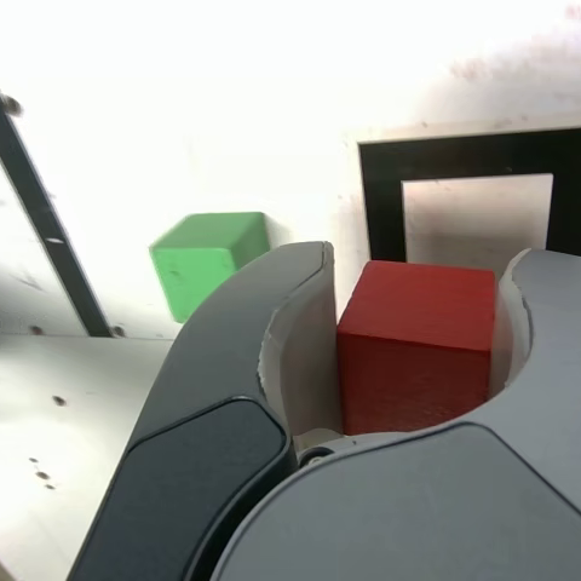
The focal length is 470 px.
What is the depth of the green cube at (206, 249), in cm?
21.9
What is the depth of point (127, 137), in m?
0.223
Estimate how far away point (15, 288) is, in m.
0.295
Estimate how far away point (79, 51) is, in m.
0.206
